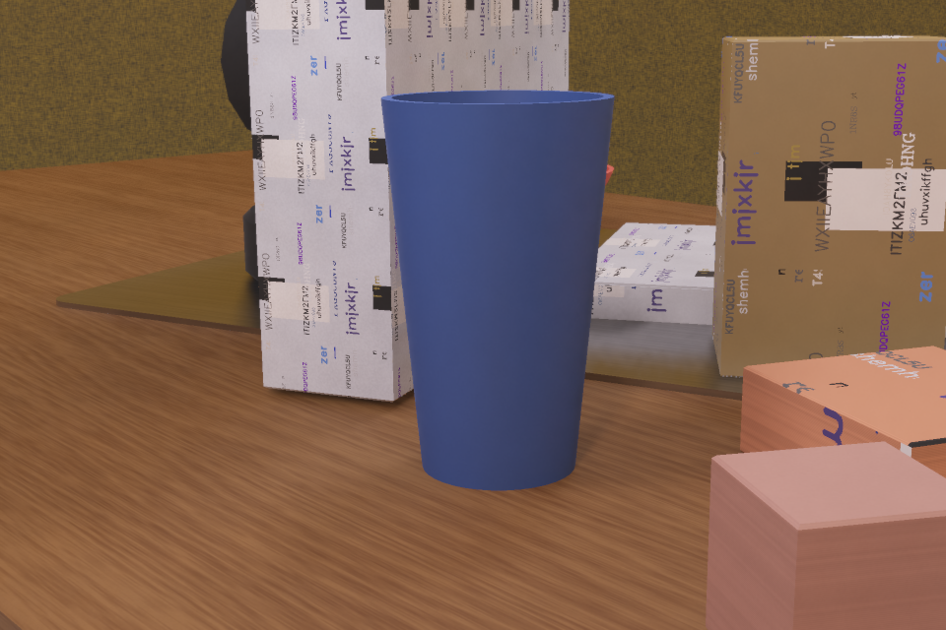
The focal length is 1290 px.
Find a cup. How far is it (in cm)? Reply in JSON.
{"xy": [498, 274], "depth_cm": 35.3}
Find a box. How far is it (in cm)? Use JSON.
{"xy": [830, 198], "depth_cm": 45.8}
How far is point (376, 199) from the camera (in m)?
0.435
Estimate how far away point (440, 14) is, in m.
0.461
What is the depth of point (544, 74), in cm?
56.9
